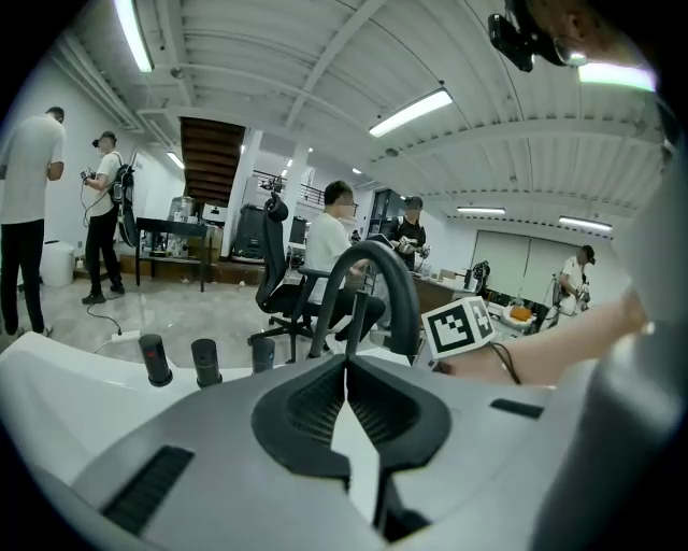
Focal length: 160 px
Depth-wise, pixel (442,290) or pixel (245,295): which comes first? Pixel (442,290)
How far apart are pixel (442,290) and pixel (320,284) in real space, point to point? 0.89m
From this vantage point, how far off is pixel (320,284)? 1.09m
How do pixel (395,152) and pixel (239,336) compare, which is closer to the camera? Pixel (239,336)
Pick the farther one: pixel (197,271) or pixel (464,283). Pixel (197,271)
